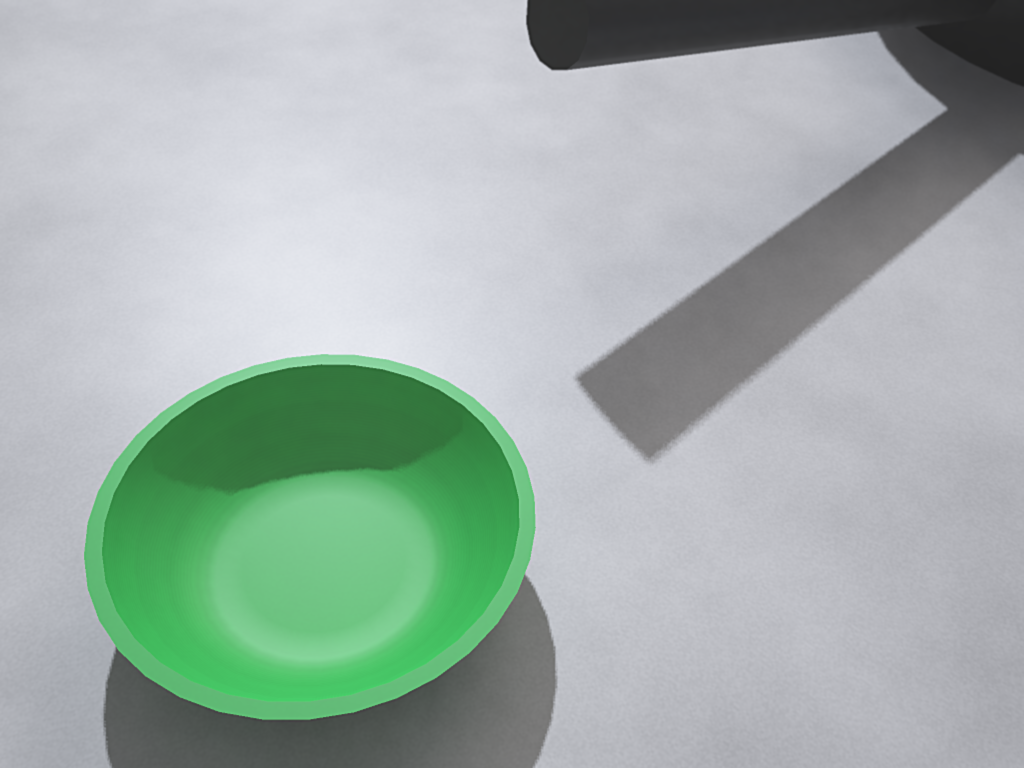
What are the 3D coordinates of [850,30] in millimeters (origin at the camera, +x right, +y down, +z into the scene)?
(95, -99, 282)

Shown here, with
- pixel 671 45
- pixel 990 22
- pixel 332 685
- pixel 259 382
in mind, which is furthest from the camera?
pixel 990 22

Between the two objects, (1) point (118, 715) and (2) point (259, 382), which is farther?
(2) point (259, 382)

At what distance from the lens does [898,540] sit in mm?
212

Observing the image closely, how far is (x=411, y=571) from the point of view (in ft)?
0.645

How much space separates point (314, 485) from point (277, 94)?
0.531 feet

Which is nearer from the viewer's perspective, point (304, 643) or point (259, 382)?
point (304, 643)

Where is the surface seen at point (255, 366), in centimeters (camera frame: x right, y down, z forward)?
(-5.3, -0.4, 21.0)

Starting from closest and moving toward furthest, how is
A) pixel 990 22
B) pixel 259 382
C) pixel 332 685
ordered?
1. pixel 332 685
2. pixel 259 382
3. pixel 990 22

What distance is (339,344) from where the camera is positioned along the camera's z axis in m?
0.245

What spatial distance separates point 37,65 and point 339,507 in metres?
0.212

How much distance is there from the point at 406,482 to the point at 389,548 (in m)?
0.016

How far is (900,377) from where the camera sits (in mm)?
245

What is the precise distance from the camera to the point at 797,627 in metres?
0.196

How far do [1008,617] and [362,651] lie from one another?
0.416 ft

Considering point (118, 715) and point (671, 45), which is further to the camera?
point (671, 45)

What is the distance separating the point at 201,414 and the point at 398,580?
0.172ft

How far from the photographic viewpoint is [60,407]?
0.745 feet

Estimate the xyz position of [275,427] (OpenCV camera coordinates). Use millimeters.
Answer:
(-50, 9, 212)

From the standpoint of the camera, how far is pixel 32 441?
220 millimetres

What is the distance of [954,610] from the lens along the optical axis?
7.89 inches

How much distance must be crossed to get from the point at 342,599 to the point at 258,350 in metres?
0.076

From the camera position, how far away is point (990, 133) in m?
0.323
